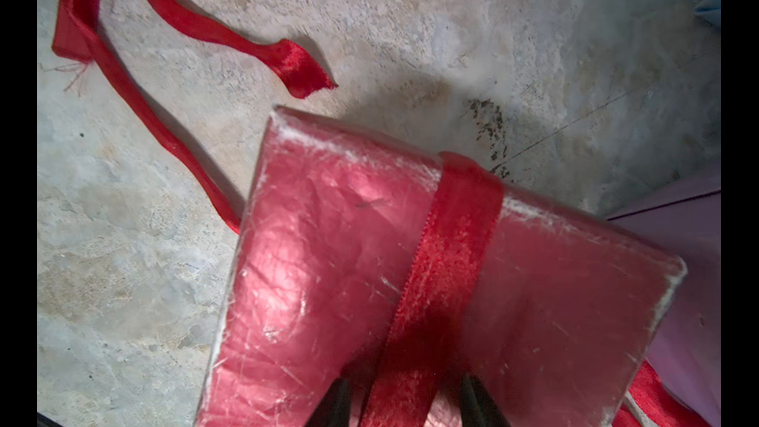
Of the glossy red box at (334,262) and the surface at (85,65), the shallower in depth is the glossy red box at (334,262).
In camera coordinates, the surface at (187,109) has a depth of 164 millimetres.
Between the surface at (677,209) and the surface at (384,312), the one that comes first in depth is the surface at (384,312).
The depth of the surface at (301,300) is 90 millimetres.
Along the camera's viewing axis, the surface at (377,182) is 84 millimetres out.
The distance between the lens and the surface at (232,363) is 93 millimetres.
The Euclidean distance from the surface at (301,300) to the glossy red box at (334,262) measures 15 millimetres.
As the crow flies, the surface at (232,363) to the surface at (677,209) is 173 millimetres.
